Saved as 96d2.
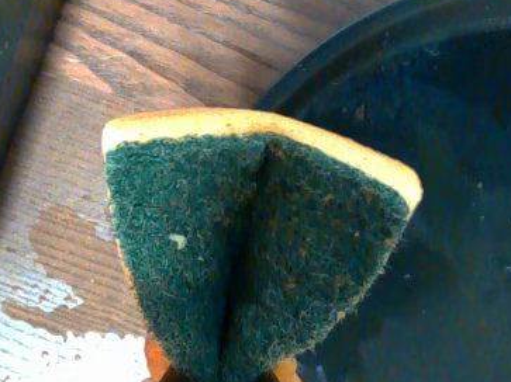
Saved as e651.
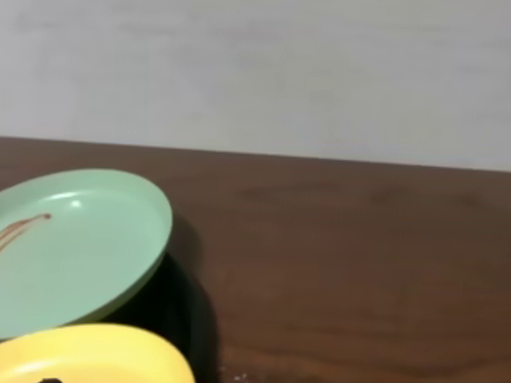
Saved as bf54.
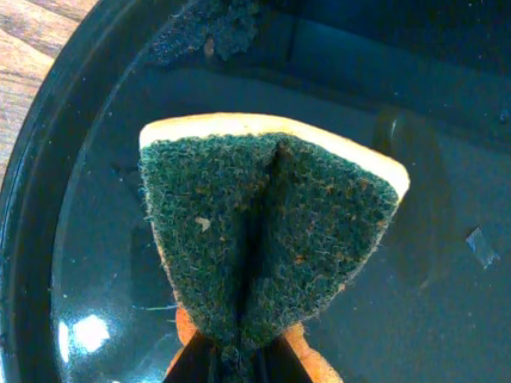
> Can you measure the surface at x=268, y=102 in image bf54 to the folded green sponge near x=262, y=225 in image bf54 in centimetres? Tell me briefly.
Somewhere around 9.9 cm.
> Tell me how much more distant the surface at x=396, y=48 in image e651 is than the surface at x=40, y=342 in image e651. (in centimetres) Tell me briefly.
Roughly 23.5 cm farther from the camera.
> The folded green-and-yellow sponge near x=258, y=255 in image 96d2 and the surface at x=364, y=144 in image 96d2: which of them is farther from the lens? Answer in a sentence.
The surface at x=364, y=144 in image 96d2, it's more distant.
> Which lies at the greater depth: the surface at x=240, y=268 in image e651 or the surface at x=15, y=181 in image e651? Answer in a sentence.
It's the surface at x=15, y=181 in image e651.
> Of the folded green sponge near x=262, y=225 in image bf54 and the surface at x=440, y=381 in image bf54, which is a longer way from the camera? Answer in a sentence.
It would be the surface at x=440, y=381 in image bf54.
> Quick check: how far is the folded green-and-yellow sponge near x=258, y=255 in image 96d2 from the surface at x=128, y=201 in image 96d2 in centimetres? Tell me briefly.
Looks like 2.3 cm.
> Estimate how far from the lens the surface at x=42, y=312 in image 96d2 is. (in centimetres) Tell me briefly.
20.3 cm.
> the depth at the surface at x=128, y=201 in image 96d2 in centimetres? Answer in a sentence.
I'd say 7.0 cm.
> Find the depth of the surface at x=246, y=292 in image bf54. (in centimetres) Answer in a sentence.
The depth is 8.0 cm.
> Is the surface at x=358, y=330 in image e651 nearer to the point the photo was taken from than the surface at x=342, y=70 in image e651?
yes
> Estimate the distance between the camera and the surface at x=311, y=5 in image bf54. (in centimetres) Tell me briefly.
Roughly 16.8 cm.
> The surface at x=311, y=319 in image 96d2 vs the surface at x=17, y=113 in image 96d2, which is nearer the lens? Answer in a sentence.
It looks like the surface at x=311, y=319 in image 96d2 is nearer.
